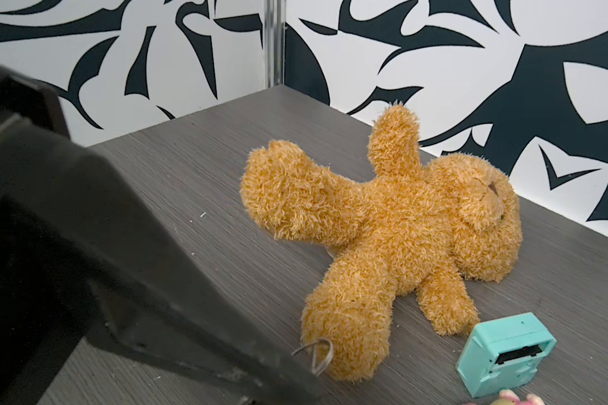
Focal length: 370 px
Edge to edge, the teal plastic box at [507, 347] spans 8.0 centimetres.
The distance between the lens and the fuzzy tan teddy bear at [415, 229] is 35.8 centimetres.
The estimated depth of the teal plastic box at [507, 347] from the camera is 29.0 centimetres.
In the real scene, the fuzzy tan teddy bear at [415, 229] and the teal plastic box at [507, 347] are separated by 12.4 centimetres, point to point.
